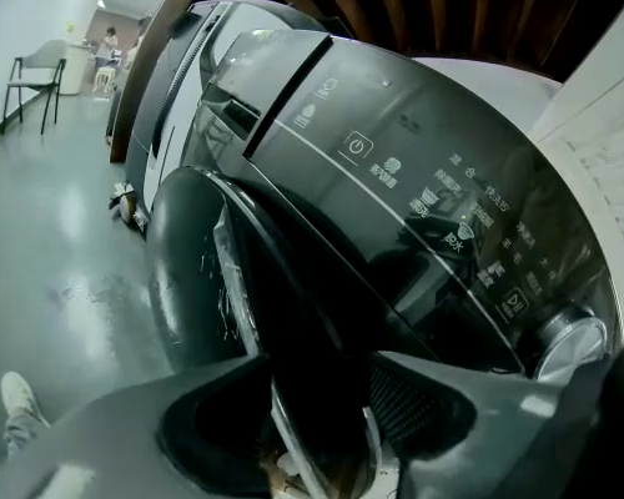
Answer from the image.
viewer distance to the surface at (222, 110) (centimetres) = 18.1
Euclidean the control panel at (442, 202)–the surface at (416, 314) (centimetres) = 6.9
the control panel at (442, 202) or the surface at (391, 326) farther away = surface at (391, 326)
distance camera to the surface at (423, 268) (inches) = 3.9
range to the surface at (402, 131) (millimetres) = 95
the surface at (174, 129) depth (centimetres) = 44.1
